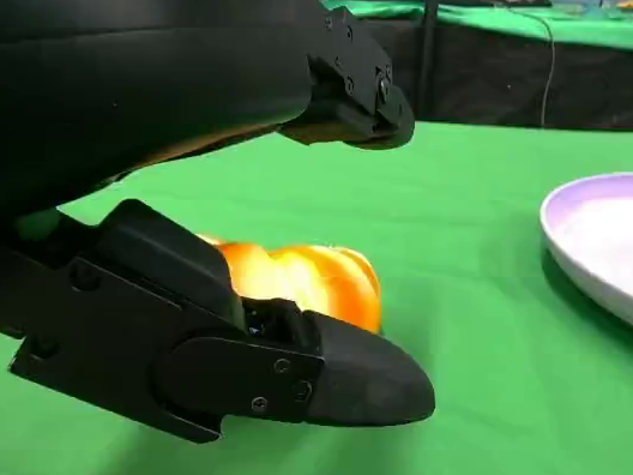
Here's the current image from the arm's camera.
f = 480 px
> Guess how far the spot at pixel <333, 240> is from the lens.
~298 millimeters
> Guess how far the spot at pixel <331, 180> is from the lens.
~399 millimeters
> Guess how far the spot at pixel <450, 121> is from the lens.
~978 millimeters
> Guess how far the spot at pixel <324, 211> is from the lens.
~341 millimeters
